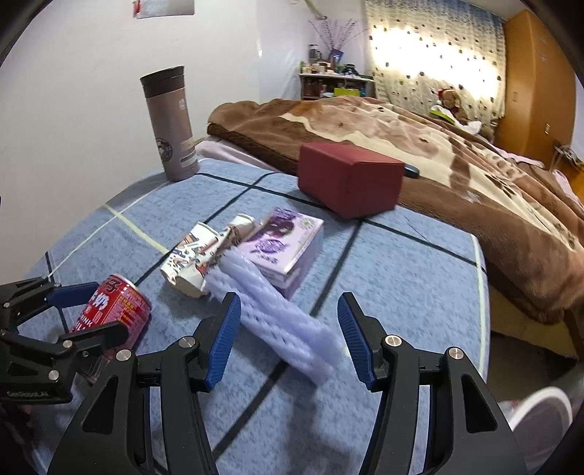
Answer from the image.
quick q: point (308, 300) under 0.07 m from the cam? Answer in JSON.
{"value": false}

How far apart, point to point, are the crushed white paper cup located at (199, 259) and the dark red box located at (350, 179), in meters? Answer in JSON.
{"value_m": 0.159}

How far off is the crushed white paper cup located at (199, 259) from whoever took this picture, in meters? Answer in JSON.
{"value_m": 0.164}

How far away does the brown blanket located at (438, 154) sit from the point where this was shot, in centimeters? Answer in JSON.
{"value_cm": 59.0}

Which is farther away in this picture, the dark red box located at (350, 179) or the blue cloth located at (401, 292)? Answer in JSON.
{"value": "dark red box"}

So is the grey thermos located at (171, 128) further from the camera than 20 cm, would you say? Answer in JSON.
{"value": true}

